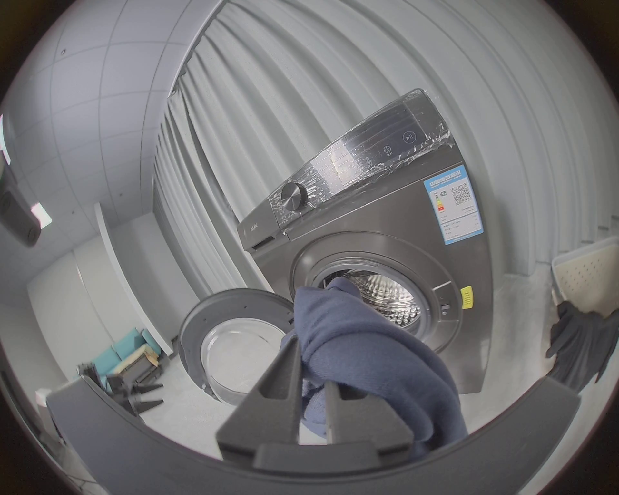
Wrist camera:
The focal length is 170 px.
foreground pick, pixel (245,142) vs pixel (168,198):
Pixel (245,142).
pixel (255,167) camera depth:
1010 millimetres.
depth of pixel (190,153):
1210 millimetres.
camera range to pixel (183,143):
1228 millimetres.
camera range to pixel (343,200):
292 millimetres.
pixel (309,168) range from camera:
305 millimetres.
